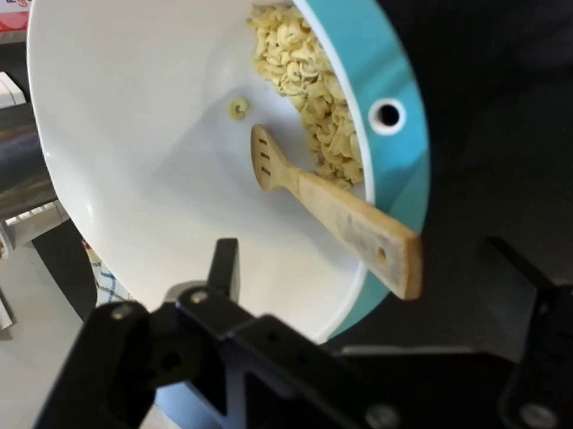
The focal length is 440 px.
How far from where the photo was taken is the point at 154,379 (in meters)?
0.112

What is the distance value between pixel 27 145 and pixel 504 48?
0.507 m

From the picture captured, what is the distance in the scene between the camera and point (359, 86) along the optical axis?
0.181 metres

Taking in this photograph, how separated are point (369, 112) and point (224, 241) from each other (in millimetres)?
83

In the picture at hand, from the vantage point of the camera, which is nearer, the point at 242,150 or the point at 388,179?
the point at 388,179

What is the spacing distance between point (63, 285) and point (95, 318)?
2.896 feet

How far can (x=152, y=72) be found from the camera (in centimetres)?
37.1

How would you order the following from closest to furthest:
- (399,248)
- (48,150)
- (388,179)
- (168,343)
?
(168,343) < (399,248) < (388,179) < (48,150)

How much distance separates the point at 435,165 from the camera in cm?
34.1

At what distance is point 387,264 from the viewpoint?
0.583 feet

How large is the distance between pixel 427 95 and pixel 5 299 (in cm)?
93.9

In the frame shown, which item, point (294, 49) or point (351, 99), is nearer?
point (351, 99)

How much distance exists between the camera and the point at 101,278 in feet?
2.362

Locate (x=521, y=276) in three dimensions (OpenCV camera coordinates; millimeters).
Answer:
(70, 19, 131)

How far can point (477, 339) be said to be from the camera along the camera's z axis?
381mm

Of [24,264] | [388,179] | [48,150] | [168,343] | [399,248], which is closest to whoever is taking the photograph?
[168,343]

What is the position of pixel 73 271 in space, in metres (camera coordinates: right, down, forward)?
(-0.405, 0.108, 0.823)

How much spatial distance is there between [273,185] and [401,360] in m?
0.293

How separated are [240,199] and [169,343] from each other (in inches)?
12.92

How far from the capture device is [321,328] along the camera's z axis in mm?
253

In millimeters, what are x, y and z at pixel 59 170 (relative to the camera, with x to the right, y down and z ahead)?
(-196, -38, 375)

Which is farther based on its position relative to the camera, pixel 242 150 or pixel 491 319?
pixel 242 150

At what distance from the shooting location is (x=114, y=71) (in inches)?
13.81
